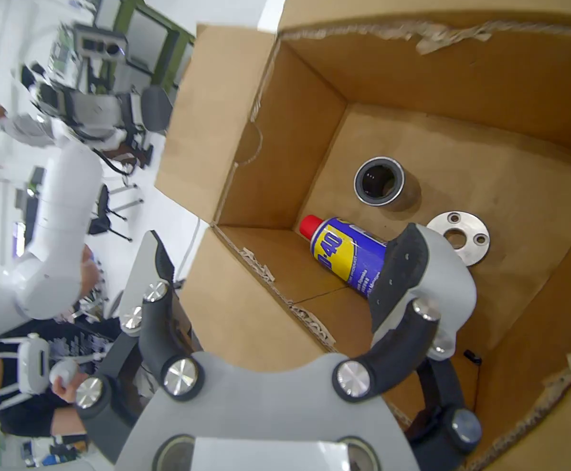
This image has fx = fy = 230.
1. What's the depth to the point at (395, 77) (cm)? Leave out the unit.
19.3
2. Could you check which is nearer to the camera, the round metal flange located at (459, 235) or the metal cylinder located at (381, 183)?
round metal flange
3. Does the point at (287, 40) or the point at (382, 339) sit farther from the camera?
point at (287, 40)
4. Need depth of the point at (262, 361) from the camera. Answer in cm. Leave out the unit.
21.2
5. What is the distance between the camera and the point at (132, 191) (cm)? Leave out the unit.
274.3
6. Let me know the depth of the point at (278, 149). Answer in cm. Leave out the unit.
26.9
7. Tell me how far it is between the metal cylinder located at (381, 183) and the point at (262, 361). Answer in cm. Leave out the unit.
21.9
